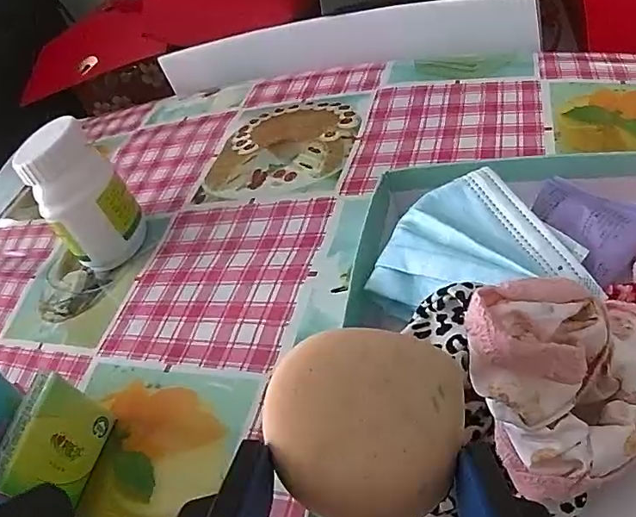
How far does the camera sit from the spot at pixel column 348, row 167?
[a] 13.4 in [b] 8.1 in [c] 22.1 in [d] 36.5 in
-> a
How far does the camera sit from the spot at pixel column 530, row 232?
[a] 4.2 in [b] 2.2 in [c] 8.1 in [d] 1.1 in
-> c
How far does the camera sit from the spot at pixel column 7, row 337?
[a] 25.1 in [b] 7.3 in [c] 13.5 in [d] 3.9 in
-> c
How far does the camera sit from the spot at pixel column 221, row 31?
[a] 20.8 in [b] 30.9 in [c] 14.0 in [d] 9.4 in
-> a
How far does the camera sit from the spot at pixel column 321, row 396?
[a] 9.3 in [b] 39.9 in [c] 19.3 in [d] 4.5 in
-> d
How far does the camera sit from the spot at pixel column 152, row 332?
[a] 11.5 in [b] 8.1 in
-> a
